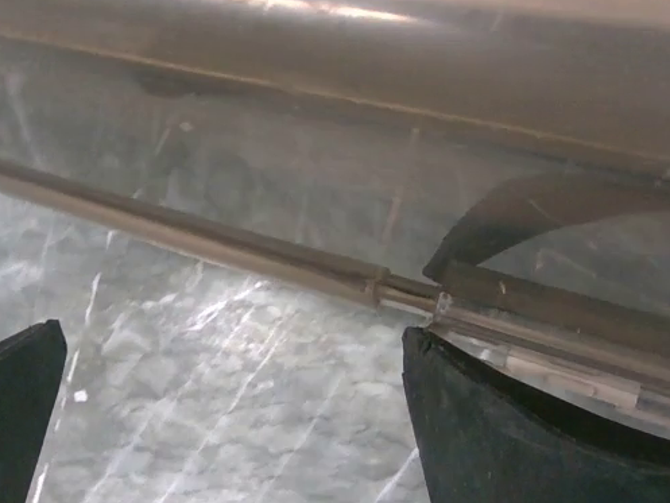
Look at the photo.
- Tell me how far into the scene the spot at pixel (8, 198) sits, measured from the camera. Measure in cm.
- The spot at pixel (8, 198) sits about 30.2 centimetres away.
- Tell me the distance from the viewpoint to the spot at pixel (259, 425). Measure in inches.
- About 10.2 inches from the camera.
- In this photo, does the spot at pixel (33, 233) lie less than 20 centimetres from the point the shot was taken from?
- no
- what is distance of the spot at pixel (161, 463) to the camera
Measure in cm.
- Roughly 26.2 centimetres from the viewpoint.
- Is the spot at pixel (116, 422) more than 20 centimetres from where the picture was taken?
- yes
